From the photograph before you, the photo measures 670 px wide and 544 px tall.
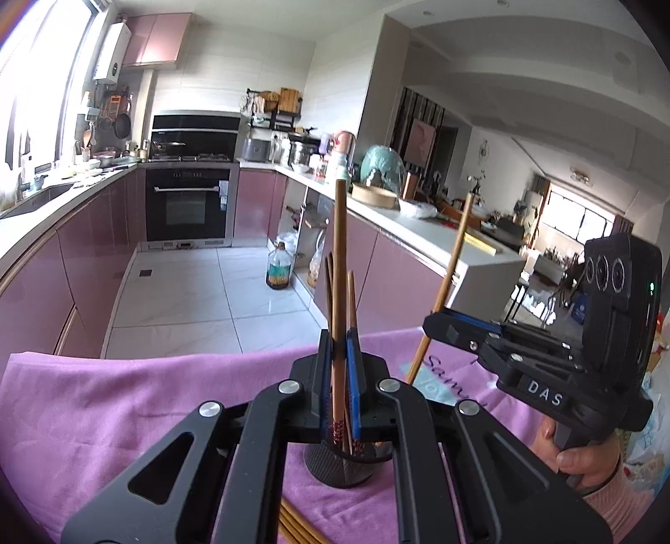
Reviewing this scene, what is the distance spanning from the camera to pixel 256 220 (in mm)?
2213

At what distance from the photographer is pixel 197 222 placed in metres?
1.94

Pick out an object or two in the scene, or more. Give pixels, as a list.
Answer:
- purple cloth (126,398)
- black mesh holder (338,466)
- upright wooden chopstick (338,258)

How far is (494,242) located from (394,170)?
30.49 inches

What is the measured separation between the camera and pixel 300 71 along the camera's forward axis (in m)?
2.11

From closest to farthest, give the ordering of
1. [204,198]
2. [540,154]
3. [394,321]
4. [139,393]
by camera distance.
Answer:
[139,393], [394,321], [204,198], [540,154]

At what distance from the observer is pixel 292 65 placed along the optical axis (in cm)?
203.9

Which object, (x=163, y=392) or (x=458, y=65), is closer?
(x=163, y=392)

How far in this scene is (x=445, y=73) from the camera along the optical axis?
191.1 cm

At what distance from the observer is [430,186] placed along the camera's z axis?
99.34 inches

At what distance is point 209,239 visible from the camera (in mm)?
2067

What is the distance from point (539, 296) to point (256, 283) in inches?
166.59

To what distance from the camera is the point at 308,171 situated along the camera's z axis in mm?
1825

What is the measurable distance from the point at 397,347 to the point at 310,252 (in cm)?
142.8

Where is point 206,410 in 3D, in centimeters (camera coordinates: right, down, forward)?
(-3.9, 4.2, 6.1)

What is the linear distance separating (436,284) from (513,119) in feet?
12.21

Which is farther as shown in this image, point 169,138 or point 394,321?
point 169,138

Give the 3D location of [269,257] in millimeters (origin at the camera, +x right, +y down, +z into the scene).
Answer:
(-457, -83, 1712)
